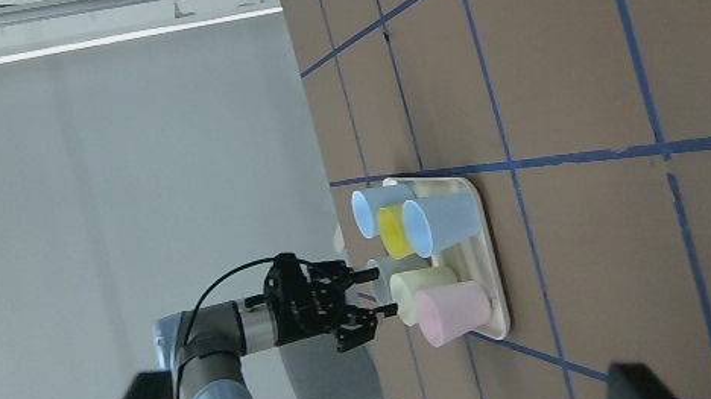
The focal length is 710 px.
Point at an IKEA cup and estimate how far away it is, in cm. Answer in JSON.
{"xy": [455, 310], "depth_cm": 92.3}
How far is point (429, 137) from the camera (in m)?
1.00
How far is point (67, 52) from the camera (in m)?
2.54
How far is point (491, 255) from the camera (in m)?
0.91
